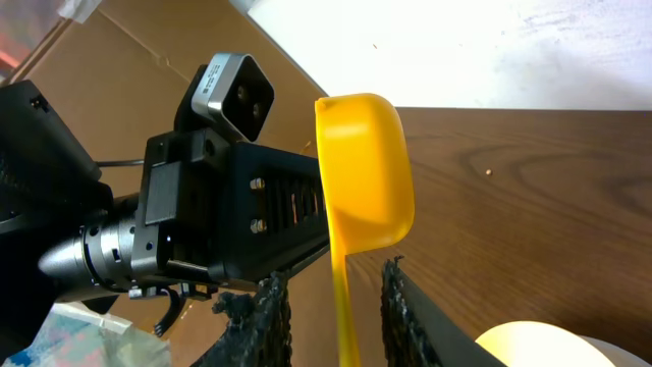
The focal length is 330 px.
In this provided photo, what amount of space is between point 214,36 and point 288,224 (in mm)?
773

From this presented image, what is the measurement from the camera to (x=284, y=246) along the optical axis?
0.143m

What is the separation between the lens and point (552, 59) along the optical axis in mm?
390

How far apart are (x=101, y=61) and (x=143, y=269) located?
0.758 meters

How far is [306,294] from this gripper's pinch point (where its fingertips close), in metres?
0.528

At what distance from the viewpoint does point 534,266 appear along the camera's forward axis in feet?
1.174

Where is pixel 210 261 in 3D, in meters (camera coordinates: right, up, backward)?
(-0.048, -0.034, -0.142)

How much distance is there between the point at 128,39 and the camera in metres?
0.711

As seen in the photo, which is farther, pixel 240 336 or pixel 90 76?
pixel 90 76

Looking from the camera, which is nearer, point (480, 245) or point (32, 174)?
point (32, 174)

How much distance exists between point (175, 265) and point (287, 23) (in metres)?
0.724

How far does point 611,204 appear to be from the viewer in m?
0.341

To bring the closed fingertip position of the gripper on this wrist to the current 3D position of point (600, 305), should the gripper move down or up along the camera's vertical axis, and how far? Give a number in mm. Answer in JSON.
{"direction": "down", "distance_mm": 79}

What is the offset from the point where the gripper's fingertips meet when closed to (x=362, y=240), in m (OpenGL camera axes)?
(0.013, 0.015, -0.017)

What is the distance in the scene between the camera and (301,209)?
155 millimetres

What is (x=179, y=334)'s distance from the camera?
0.841 m

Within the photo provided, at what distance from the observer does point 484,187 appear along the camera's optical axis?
46.1 centimetres

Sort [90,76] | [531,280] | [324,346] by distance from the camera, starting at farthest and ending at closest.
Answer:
[90,76], [324,346], [531,280]

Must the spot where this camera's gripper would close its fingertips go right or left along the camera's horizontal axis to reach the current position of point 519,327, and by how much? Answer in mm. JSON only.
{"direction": "right", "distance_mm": 158}

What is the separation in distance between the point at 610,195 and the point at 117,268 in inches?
17.57

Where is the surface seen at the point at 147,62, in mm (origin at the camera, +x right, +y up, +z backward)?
(-393, 266, -734)

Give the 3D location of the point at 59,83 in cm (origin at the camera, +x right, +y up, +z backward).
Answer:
(-54.2, 20.3, -67.4)

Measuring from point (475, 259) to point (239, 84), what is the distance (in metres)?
0.359

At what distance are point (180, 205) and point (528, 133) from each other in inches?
19.06

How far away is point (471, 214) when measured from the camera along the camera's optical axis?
0.452 metres

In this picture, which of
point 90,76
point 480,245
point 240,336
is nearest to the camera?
point 240,336

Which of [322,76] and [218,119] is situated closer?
[218,119]
